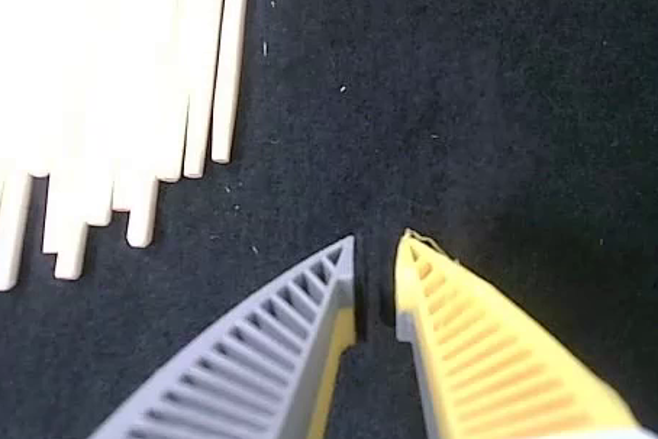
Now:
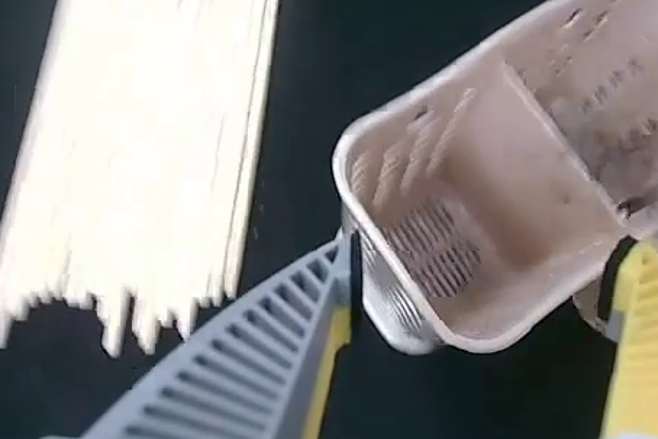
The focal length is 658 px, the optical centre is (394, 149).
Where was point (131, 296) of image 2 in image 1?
[40, 184]
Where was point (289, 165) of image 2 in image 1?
out of view
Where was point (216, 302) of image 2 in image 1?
[200, 178]
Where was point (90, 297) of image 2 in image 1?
out of view
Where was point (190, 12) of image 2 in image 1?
out of view
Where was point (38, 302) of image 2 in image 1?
out of view
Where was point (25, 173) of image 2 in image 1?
out of view
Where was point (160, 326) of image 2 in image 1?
[96, 235]
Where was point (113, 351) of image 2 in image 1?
[13, 289]
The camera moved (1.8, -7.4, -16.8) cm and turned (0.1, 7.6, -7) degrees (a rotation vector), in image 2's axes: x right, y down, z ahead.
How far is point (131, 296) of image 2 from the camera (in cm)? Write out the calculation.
Match in image 1: (40, 184)
Lens distortion: small
Corrected for the turn = (40, 184) rotated by (-0.1, -7.6, 7) degrees = (-84, 135)
Parallax in x = -84 - 131 = -215 px
Pixels from centre = -84 - 394 = -478 px
Depth = (focal length * move right - pixels from centre * move ahead) / parallax = (658 * 1.8 - (-478) * (-16.8)) / (-215) = (1184.4 - 8030.4) / (-215) = -6846 / (-215) = 31.8 cm
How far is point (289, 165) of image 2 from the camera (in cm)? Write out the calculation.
Match in image 1: out of view, so can't triangulate
Depth by eye ~ 34.6 cm
